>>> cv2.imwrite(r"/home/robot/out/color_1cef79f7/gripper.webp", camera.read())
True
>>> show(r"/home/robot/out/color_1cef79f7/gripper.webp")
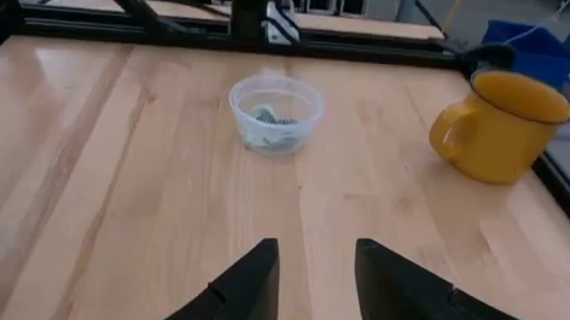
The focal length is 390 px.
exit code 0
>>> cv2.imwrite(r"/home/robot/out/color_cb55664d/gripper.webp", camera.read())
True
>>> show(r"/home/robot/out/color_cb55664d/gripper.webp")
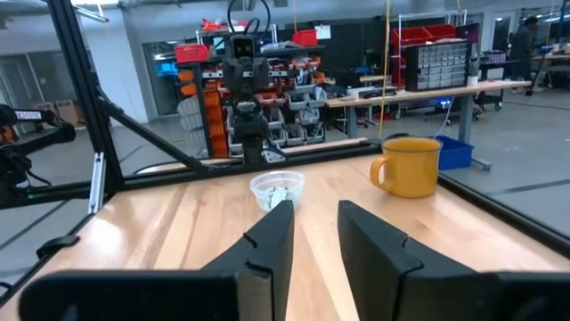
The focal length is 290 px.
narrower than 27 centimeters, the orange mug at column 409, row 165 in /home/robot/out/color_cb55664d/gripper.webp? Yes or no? Yes
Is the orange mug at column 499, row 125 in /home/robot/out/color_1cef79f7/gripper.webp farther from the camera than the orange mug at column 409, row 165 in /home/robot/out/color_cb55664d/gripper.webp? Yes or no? No
